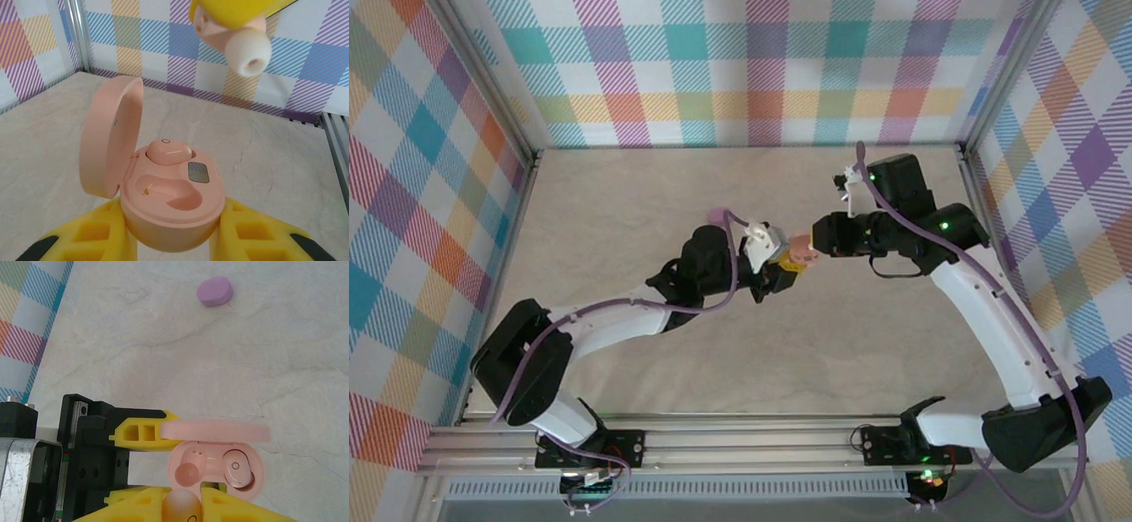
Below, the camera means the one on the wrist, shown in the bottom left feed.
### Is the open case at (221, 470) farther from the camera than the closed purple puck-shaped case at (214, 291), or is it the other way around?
closed purple puck-shaped case

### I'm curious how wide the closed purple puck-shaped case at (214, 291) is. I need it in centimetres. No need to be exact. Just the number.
6

